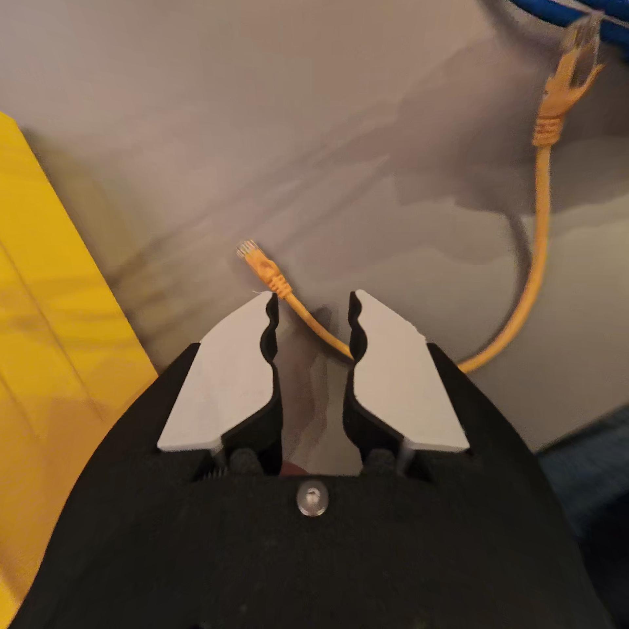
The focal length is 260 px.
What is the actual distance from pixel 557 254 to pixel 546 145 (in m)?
0.056

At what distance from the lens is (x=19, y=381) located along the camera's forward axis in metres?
0.102

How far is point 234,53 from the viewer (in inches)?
5.85

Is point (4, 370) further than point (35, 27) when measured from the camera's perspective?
No

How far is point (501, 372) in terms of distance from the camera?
0.157 metres

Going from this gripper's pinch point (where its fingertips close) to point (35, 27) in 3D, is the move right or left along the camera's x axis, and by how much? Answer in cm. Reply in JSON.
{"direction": "left", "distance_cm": 16.4}

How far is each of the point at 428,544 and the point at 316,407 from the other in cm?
12.9

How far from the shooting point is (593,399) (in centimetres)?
15.4

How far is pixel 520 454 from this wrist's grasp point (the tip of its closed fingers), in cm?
10.4

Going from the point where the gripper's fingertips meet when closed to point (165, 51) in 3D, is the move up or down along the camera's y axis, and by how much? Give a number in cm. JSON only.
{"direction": "up", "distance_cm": 14.0}

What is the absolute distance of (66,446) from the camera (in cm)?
10.6

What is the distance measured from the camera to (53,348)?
0.389ft

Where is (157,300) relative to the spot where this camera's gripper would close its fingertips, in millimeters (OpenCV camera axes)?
(-101, 1, 27)

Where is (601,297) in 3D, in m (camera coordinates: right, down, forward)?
(0.161, -0.009, 0.148)

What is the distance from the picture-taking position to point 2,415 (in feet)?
0.306

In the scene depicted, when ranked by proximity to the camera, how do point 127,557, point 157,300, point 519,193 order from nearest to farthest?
point 127,557 < point 519,193 < point 157,300

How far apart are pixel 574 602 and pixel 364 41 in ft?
0.714

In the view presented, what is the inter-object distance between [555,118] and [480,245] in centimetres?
6.1

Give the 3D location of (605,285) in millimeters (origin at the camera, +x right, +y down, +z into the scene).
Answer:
(162, -16, 147)

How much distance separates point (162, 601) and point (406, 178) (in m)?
0.179

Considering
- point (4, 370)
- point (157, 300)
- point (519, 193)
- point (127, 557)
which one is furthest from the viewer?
point (157, 300)

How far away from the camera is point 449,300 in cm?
15.5

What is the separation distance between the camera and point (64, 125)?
161mm

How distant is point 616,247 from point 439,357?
0.147 meters

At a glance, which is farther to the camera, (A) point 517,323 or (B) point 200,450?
(A) point 517,323

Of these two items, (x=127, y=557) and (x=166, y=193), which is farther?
(x=166, y=193)

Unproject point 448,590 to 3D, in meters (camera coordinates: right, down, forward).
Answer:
(0.020, 0.041, 0.039)
